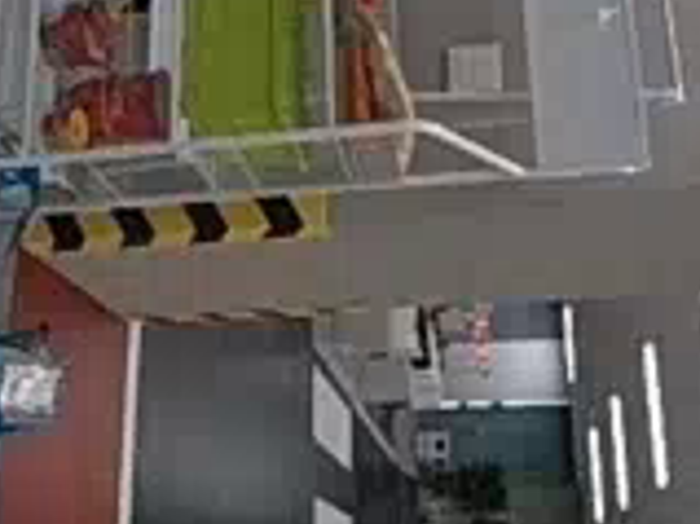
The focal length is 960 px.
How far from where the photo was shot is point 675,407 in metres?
7.710

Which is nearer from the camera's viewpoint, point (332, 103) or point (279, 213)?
point (332, 103)

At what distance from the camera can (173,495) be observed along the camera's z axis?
3.689 m

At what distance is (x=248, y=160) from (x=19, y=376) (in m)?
0.808

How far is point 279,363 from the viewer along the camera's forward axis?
19.128 ft

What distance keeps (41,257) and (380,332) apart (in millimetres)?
5236

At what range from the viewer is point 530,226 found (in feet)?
7.929

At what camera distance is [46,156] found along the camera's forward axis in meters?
1.630

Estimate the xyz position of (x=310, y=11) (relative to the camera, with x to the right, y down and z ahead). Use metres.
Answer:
(-0.081, -0.481, 1.853)

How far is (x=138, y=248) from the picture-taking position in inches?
95.32

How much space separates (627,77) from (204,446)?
2841 mm

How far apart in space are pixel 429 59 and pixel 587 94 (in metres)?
0.672

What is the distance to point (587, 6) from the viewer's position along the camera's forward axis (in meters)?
1.871

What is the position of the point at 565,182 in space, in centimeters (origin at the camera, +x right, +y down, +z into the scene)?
(48.4, -17.9, 225.5)

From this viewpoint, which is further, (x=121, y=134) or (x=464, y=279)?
(x=464, y=279)

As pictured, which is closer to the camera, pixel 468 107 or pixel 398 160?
pixel 398 160

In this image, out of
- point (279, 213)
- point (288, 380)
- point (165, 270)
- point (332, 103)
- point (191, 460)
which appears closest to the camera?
point (332, 103)

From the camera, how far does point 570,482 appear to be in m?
12.814

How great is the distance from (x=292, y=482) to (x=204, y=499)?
194.6 centimetres

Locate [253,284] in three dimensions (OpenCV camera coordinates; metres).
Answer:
(-0.287, 0.065, 2.764)

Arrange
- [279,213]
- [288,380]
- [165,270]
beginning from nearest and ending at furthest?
[279,213] → [165,270] → [288,380]

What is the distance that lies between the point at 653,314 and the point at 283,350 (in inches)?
149.25

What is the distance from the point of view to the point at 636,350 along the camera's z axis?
30.339ft
